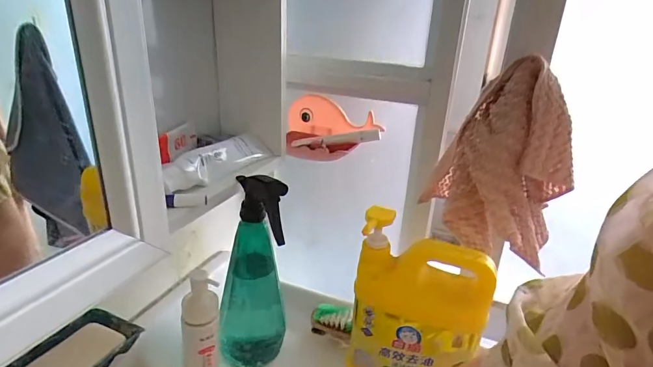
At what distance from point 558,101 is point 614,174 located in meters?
0.743

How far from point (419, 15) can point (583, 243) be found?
0.783 m

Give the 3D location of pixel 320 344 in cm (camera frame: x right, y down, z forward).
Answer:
(-0.8, 24.0, 57.8)

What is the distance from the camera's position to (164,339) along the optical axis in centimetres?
50.4

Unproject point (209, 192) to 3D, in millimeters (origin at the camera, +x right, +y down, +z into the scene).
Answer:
(-134, 10, 443)

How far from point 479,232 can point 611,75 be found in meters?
0.695

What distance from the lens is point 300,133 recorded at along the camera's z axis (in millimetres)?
639

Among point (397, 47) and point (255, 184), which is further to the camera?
point (397, 47)

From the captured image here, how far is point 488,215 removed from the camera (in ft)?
1.502

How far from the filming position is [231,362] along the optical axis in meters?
0.513

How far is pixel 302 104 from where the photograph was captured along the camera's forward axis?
0.617 m

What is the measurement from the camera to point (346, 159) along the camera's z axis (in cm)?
58.8

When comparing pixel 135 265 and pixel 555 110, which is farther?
pixel 555 110

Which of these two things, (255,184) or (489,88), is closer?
(255,184)

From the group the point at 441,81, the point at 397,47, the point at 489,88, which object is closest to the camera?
the point at 489,88

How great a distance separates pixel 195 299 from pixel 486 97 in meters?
0.416

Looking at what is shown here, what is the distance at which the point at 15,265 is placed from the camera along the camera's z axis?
48.7 cm

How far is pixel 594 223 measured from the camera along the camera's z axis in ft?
3.278

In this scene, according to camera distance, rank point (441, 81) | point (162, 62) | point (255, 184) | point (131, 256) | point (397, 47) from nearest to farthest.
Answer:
point (131, 256), point (255, 184), point (441, 81), point (397, 47), point (162, 62)

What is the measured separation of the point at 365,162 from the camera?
0.612 m

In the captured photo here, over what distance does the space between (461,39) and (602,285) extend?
37.9 cm

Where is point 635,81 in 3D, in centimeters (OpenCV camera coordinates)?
(73.7, -24.5, 92.6)

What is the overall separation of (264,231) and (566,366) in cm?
34.2
